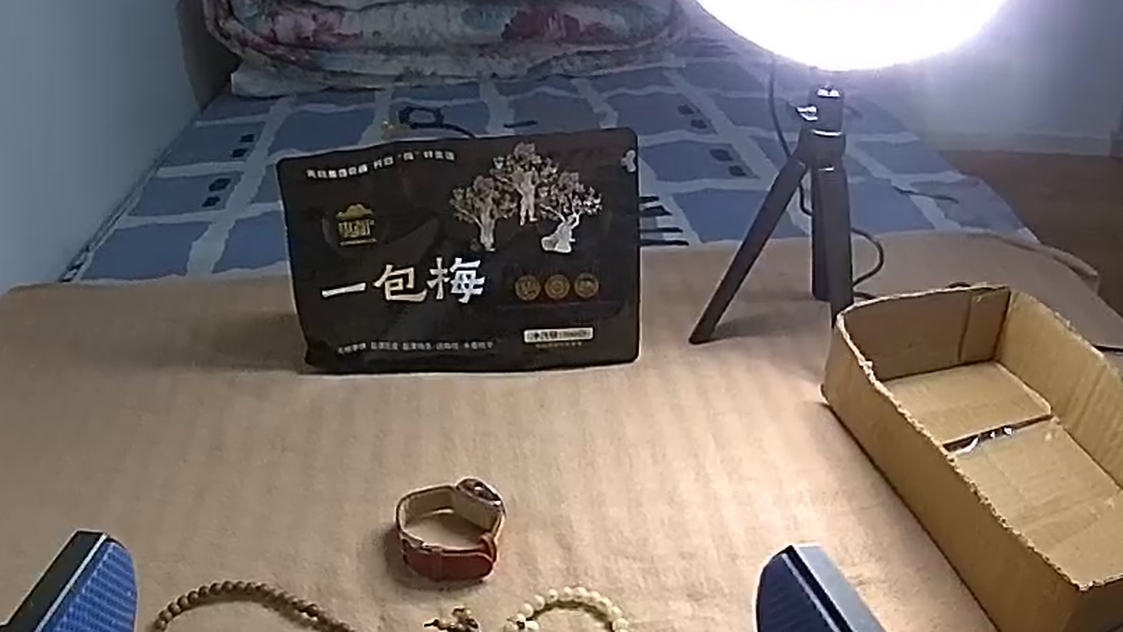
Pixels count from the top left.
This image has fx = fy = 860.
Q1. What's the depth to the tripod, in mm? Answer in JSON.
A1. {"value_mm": 524}

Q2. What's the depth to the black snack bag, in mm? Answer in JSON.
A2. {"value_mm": 586}

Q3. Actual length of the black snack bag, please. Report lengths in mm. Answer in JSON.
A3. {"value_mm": 236}

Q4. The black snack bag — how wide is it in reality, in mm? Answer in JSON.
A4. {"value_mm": 161}

